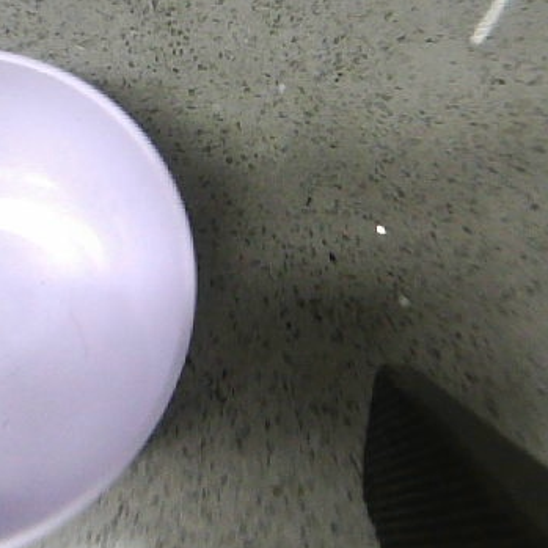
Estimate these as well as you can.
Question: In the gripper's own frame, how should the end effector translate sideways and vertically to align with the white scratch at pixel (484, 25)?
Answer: right by 11.7 centimetres, then up by 3.6 centimetres

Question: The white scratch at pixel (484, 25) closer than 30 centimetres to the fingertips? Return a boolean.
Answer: true

